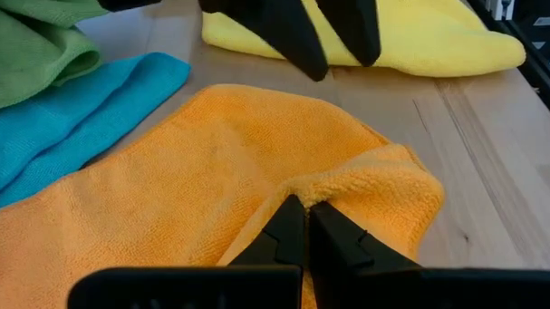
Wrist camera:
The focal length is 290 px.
Tell me the distance between the camera and the surface at 255,182. In centimetres, please.
approximately 20.0 centimetres
Range to the surface at 513,132 (centimetres)?
approximately 24.7 centimetres
Between the surface at 203,15 and the surface at 255,182, what's the distance (centimetres)?
approximately 22.5 centimetres
So how far away from us is the surface at 90,183 in this picture (centimetres)?
approximately 20.8 centimetres
